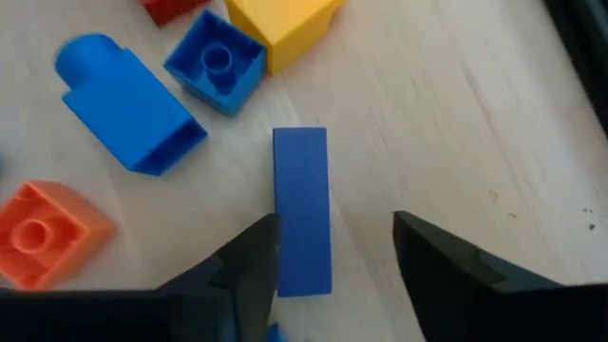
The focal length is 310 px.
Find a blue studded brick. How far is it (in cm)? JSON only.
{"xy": [128, 99], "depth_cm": 11.6}
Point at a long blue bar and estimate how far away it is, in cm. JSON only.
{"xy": [301, 204], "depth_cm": 13.4}
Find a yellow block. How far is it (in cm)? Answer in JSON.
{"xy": [279, 24], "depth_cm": 12.5}
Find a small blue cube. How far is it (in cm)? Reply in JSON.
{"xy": [215, 62], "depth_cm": 13.5}
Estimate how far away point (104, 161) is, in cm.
14.2
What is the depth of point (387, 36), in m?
0.164
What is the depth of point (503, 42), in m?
0.171
